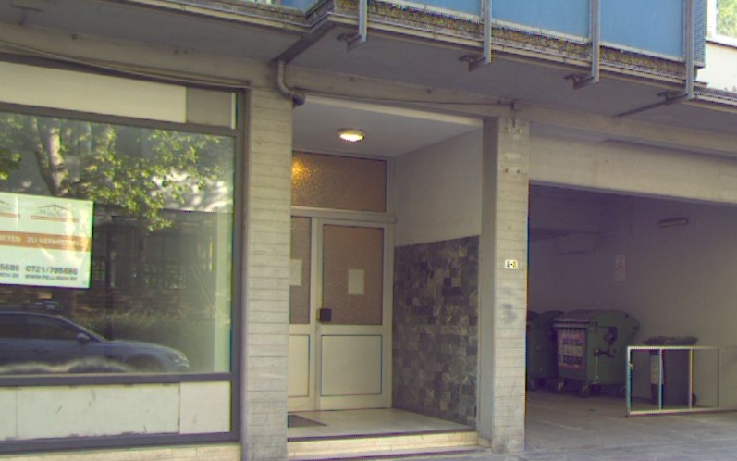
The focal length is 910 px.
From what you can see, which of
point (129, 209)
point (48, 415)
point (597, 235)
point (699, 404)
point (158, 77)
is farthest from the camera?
point (597, 235)

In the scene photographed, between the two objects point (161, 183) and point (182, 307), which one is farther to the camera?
point (161, 183)

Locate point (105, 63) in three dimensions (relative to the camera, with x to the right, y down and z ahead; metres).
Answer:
(-2.15, -1.31, 8.10)

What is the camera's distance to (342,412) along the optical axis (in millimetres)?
11199

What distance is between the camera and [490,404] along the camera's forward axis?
928 centimetres

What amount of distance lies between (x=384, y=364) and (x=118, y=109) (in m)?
4.81

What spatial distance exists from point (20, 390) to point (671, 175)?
761 cm

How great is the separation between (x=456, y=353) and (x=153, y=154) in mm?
3803

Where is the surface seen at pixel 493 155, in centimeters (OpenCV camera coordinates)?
(131, -75, 944)

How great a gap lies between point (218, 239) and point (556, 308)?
833 centimetres

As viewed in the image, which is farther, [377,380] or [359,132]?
[377,380]

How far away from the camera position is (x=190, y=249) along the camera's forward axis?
32.1 feet

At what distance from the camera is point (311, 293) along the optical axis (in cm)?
1120

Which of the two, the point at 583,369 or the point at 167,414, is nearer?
the point at 167,414

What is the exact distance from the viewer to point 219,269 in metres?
8.99

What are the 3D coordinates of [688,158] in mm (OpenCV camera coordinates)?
(4045, -888, 11192)

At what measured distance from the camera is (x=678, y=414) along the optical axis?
38.2 ft

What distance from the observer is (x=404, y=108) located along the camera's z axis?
937cm

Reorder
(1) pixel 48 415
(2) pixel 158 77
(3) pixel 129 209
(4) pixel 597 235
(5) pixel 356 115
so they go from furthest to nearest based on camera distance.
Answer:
(4) pixel 597 235, (3) pixel 129 209, (5) pixel 356 115, (2) pixel 158 77, (1) pixel 48 415

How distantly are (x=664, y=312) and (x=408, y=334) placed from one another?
5572mm

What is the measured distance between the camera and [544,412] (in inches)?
452

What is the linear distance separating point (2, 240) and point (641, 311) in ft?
34.9

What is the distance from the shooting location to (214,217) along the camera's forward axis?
29.6ft
